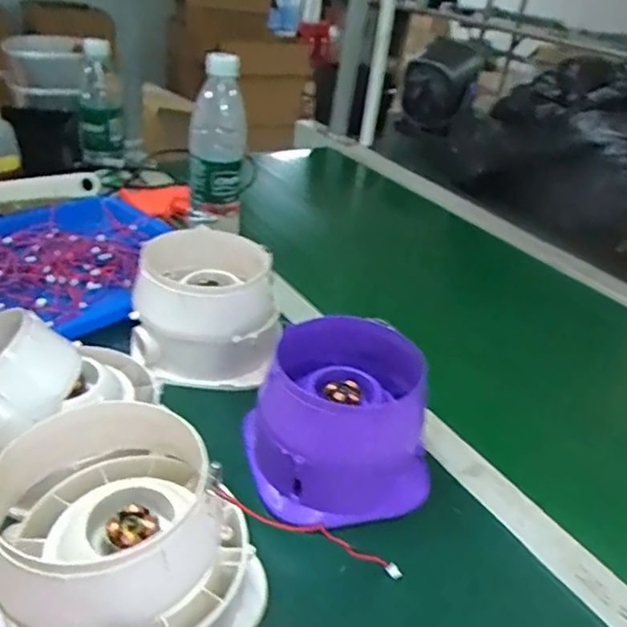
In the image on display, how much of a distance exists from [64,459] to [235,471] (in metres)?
0.212

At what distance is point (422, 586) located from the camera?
0.393 m

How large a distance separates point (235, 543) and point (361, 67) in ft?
3.294

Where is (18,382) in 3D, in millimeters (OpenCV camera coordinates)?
(-191, 44, 382)

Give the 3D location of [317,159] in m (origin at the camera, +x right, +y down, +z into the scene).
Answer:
(0.009, -0.331, 1.262)

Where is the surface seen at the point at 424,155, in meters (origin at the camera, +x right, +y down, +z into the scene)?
(0.256, -0.363, 1.357)

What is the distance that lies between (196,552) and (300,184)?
1.065 m

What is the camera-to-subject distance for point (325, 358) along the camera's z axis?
0.472 m

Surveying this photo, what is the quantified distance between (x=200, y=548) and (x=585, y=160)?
2.461ft

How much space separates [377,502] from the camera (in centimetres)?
43.3

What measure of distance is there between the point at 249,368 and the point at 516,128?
65.6cm

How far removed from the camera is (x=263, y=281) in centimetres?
52.9

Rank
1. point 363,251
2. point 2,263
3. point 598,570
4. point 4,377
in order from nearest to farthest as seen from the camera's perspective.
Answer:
point 4,377, point 598,570, point 2,263, point 363,251

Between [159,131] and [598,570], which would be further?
[159,131]

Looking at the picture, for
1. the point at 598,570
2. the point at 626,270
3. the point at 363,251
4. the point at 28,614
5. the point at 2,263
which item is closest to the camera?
the point at 28,614

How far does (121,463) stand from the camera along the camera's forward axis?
380 millimetres

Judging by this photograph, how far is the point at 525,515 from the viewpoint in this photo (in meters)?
0.461

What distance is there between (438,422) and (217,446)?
204 mm

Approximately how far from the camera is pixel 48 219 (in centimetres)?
72.4

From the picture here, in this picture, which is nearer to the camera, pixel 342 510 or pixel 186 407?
pixel 342 510

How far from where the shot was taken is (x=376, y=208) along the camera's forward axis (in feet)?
4.048

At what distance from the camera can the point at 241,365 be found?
0.535m

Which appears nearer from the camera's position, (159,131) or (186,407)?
(186,407)
